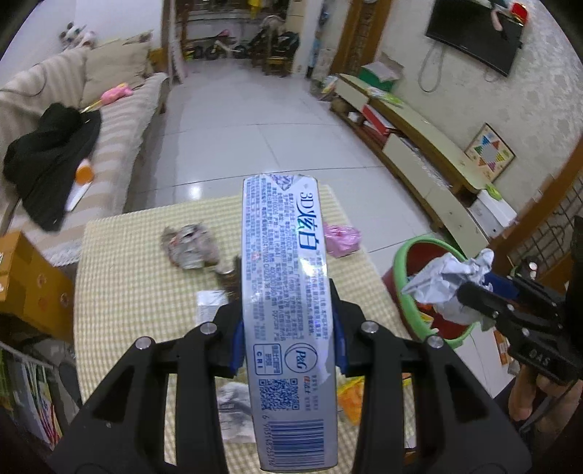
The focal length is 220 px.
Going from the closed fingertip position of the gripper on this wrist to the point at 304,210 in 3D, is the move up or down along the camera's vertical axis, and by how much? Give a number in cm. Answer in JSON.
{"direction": "up", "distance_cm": 4.3}

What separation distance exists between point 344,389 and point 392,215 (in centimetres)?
112.9

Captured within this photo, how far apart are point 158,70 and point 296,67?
2.033 m

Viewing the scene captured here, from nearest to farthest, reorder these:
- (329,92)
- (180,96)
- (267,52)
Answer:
(180,96) < (329,92) < (267,52)

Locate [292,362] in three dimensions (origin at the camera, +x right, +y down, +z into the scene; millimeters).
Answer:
(1, 52, 77)

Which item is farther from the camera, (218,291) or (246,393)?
(218,291)

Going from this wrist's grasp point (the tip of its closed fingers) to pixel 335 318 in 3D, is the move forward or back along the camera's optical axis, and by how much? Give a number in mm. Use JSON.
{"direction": "back", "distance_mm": 45}

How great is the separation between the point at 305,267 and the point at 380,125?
163.1 cm

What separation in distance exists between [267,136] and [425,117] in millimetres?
1264

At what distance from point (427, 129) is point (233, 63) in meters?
3.265

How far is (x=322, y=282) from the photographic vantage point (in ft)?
0.288

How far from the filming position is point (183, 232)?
11.58 inches

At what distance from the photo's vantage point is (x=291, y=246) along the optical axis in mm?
92

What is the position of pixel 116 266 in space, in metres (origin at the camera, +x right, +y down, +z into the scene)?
(-0.300, 0.064, 0.296)

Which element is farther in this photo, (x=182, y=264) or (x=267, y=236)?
(x=182, y=264)

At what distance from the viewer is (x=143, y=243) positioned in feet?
1.101

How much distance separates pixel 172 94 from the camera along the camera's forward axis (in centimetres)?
182.4

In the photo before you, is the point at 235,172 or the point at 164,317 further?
the point at 235,172

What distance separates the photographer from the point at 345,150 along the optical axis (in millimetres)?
1529

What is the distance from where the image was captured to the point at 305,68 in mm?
2623

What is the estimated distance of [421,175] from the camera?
119.8cm

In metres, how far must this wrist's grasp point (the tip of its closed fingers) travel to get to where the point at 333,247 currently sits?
0.264

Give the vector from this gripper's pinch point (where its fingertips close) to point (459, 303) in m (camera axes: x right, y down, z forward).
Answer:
(0.135, 0.025, 0.004)

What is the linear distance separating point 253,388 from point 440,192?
1382mm

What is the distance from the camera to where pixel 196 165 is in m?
1.158

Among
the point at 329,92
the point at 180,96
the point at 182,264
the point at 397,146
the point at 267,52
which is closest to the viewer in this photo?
the point at 182,264

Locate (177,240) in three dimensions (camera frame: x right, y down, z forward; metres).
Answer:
(-0.163, 0.017, 0.293)
